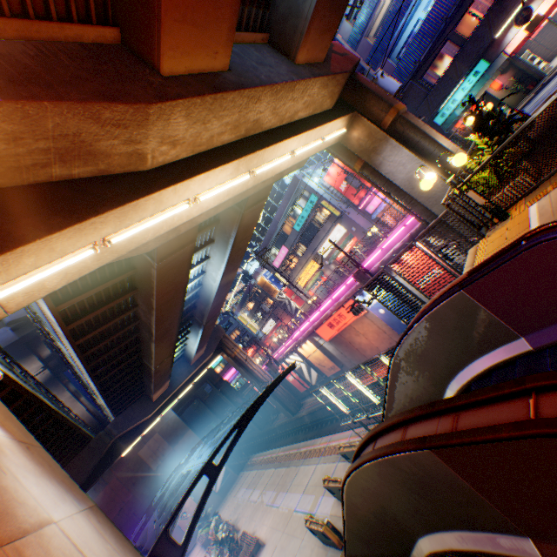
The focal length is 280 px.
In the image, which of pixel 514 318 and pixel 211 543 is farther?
pixel 211 543

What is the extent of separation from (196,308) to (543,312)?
76.8 ft

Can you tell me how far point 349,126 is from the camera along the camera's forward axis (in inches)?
533

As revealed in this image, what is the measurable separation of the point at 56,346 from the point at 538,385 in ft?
73.4

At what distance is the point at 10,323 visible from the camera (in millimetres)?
29812

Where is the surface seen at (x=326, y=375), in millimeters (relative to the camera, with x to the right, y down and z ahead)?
(5442, 10932, 31375)

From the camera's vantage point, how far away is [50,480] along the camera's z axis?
412cm

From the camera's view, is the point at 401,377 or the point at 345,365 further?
the point at 345,365

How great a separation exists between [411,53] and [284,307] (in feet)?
127

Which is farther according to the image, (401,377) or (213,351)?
(213,351)

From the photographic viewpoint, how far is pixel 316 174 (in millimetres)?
33062

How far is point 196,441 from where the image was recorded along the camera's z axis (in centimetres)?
3819

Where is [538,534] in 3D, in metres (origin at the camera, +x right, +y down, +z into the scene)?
(1.68, 1.66, 1.80)

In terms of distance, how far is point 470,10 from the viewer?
18.7m

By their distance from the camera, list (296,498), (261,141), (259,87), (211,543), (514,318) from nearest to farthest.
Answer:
1. (514,318)
2. (259,87)
3. (261,141)
4. (296,498)
5. (211,543)

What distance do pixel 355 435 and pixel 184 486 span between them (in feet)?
92.7

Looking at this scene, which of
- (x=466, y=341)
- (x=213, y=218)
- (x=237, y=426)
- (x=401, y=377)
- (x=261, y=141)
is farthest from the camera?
(x=213, y=218)

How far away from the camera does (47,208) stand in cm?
488

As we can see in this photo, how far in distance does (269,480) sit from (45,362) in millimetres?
33415

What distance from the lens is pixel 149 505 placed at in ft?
109

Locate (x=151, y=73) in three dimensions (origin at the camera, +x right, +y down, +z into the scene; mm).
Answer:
(-2638, -4269, 5801)

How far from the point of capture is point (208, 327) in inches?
1069

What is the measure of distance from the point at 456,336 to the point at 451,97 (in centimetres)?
2511
